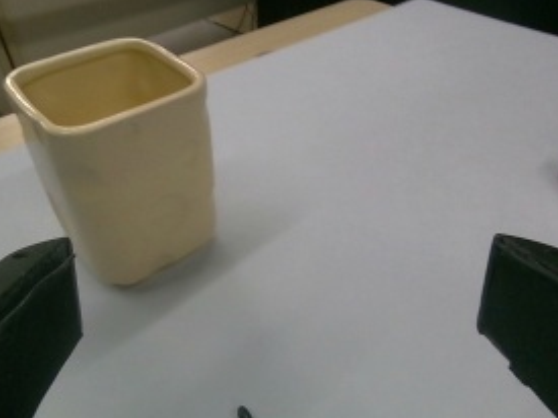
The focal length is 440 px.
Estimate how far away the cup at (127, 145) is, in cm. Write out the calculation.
Physical size ≈ 12.7 cm
Endpoints: (91, 47), (171, 262)
Apparent size = sqrt((171 - 91)^2 + (262 - 47)^2) = 229 px
Distance = focal length * physical size / apparent size = 440 * 12.7 / 229 = 24.4 cm
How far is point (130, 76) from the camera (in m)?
0.256
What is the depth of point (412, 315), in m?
0.240
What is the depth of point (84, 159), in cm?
18.8
